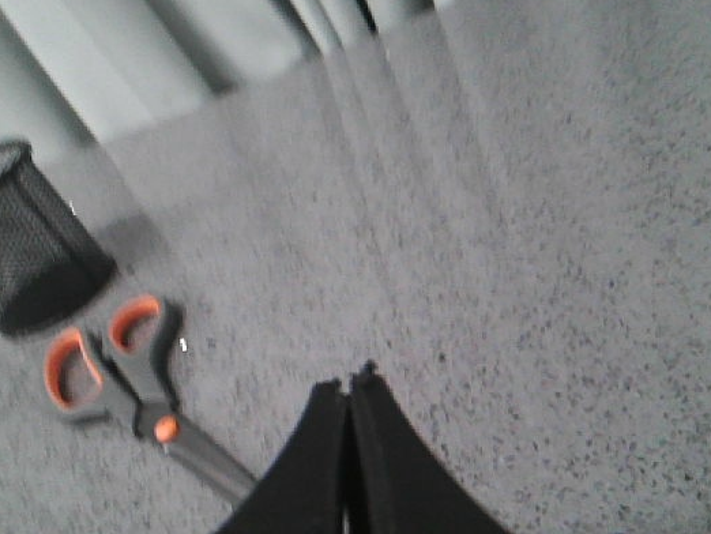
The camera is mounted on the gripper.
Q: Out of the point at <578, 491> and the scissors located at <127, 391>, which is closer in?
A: the point at <578, 491>
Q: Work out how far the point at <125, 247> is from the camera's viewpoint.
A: 0.469 m
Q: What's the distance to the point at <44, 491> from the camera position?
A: 0.308 m
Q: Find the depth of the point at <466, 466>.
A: 0.236 m
